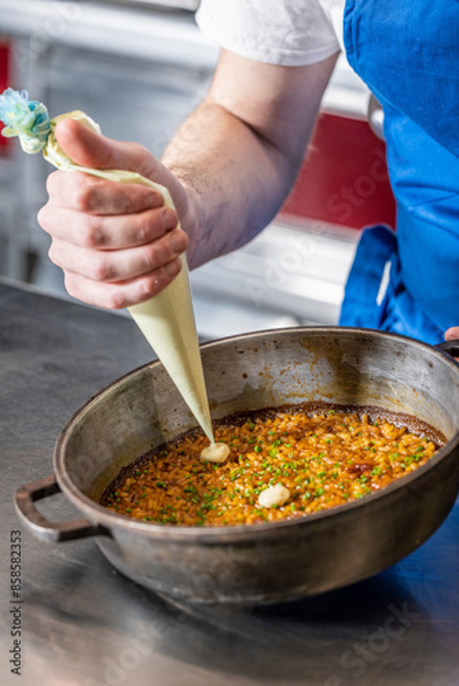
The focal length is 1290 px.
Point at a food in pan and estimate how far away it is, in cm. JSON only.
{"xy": [274, 467], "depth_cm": 82.1}
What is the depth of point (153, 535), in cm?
67.6
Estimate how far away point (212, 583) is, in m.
0.687
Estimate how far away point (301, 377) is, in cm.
89.0
